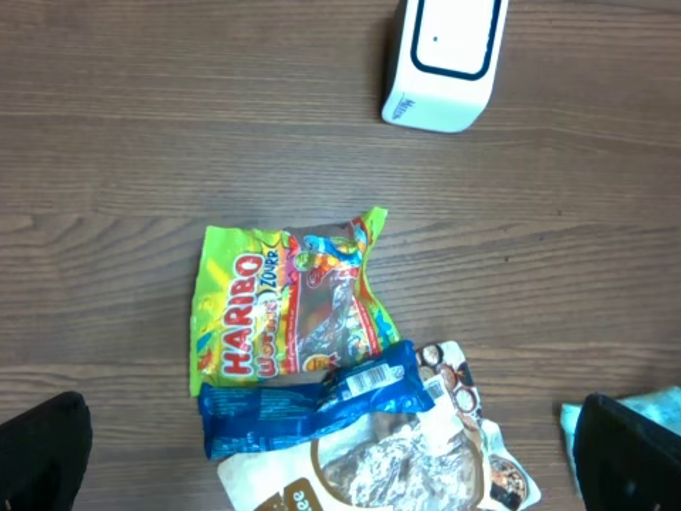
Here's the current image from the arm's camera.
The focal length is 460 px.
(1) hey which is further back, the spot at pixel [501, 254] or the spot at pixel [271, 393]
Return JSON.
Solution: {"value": "spot at pixel [501, 254]"}
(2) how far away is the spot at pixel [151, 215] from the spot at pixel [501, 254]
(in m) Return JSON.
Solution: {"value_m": 0.329}
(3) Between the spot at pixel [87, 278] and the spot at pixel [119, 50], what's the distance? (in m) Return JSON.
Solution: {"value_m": 0.207}
